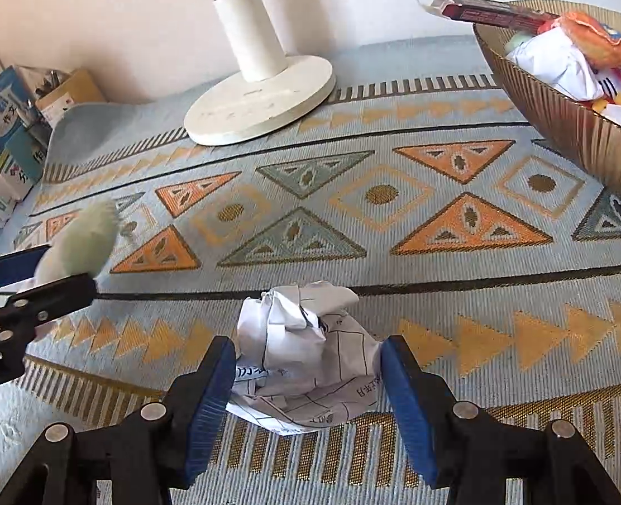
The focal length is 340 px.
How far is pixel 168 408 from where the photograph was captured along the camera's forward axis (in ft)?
0.242

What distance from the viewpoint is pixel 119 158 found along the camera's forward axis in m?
0.358

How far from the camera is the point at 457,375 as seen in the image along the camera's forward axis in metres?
0.124

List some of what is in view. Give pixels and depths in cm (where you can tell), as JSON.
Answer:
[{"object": "crumpled paper ball", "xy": [308, 352], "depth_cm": 10.8}, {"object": "ribbed gold basket", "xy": [610, 151]}]

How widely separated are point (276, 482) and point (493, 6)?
0.281m

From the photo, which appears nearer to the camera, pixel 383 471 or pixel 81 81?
pixel 383 471

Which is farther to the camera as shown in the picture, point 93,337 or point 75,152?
point 75,152

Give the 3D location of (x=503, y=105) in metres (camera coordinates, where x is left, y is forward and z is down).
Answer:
(-0.152, 0.222, -0.115)

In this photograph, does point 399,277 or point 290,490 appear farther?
point 399,277

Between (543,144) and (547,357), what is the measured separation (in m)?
0.150

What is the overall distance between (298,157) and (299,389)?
7.03 inches

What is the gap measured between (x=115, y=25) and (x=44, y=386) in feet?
1.451

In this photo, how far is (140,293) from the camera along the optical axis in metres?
0.205

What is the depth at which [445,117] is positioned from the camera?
229mm

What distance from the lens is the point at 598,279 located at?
0.124 metres

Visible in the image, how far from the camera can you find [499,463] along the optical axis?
53 millimetres

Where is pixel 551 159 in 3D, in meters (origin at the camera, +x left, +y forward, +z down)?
(-0.156, 0.177, -0.060)

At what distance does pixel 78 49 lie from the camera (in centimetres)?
36.0
